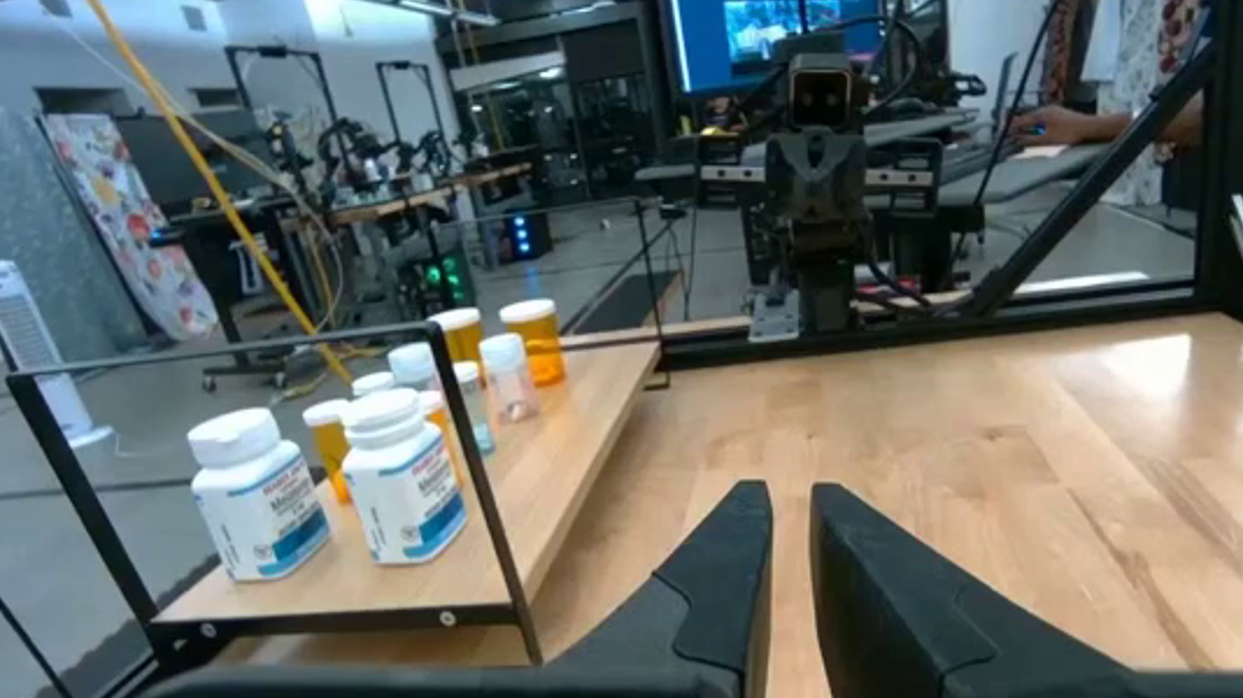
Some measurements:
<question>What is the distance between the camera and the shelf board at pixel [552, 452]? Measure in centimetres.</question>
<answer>Roughly 50.6 cm.</answer>
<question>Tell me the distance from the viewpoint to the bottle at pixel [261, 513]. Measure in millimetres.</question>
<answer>It's about 382 mm away.</answer>
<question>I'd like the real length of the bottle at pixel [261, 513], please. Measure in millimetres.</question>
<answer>It measures roughly 90 mm.</answer>
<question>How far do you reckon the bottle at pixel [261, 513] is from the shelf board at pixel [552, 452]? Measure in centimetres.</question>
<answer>Roughly 17.5 cm in a straight line.</answer>
